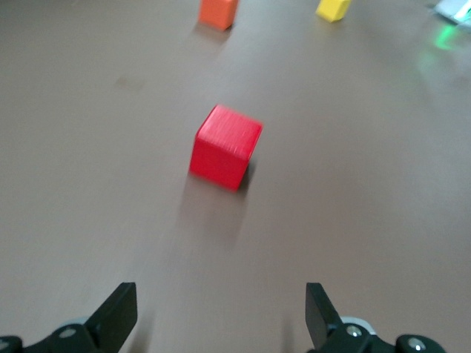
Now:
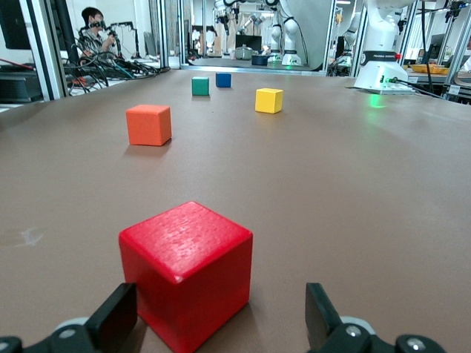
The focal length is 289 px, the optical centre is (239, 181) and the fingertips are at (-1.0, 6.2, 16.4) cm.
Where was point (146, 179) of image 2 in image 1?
[209, 61]
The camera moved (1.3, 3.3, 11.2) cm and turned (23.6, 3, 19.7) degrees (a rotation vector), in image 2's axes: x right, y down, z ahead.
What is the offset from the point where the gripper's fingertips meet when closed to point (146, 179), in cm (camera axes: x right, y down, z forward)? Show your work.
Same point in image 1: (209, 61)
Lens distortion: small
With the camera's turn undone = (209, 61) rotated by (-23.6, -3, -19.7) degrees = (180, 202)
Disparity in x = 180 - 146 = 34 px
Pixels from centre = 180 - 239 = -59 px
Depth = (focal length * move right - pixels from centre * move ahead) / disparity = (289 * 1.3 - (-59) * 11.2) / 34 = (375.7 - (-660.8)) / 34 = 1036.5 / 34 = 30.5 cm
Right of the camera = (x - centre x) * depth / focal length = (146 - 239) * 30.5 / 289 = -9.8 cm
Down from the camera = (y - centre y) * depth / focal length = (179 - 181) * 30.5 / 289 = -0.2 cm
Offset = (right, down, depth) - fingertips = (-9.8, -0.2, 30.5) - (-1.0, 6.2, 16.4) = (-8.8, -6.4, 14.1) cm
Between the fingers? no
